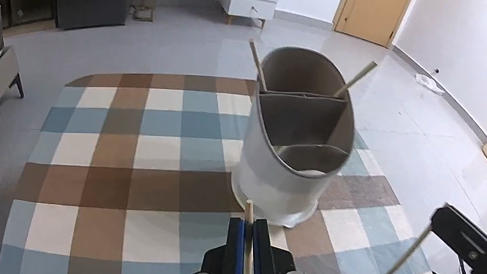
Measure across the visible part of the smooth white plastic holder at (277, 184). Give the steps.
Physical size ≈ 19.5 cm
Edges: (275, 224), (321, 54)
Size in the image = √((321 − 275)² + (224 − 54)²) = 176 px
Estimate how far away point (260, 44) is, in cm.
158.6
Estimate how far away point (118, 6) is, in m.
1.299
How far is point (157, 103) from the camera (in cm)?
41.7
